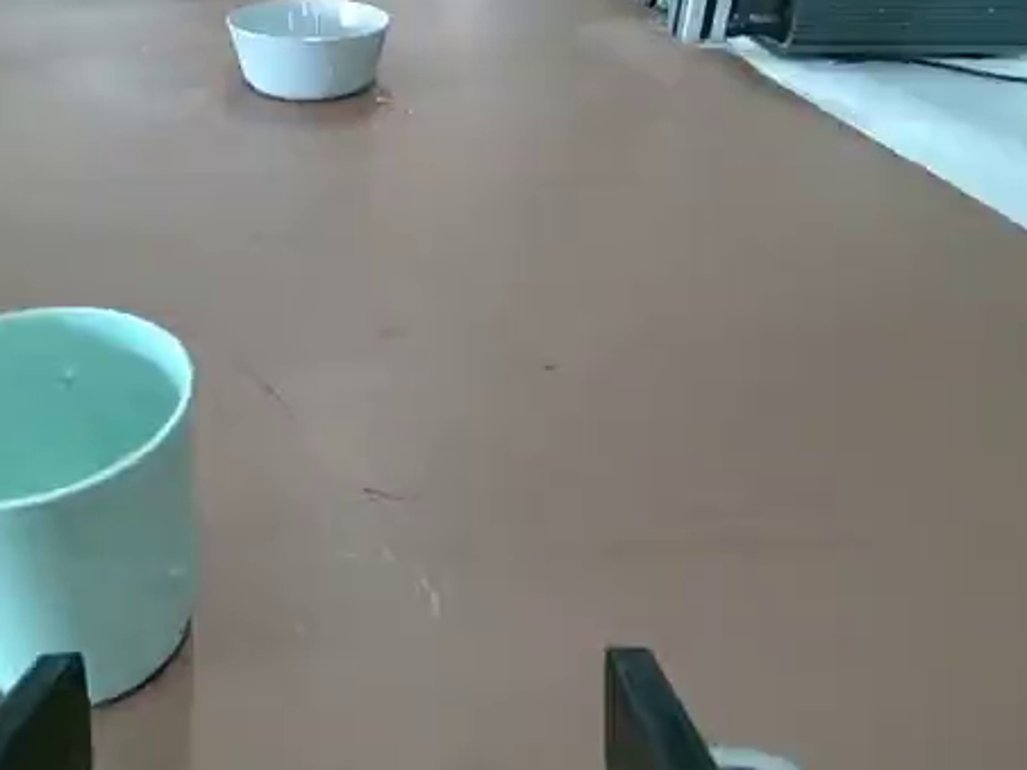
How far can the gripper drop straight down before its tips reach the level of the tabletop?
about 7.4 centimetres

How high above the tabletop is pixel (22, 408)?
about 5.5 centimetres

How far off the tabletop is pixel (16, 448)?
about 4.3 centimetres

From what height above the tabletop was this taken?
about 20.6 centimetres

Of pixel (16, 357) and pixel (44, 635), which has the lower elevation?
pixel (44, 635)

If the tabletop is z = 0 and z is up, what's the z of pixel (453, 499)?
about 0.0 centimetres

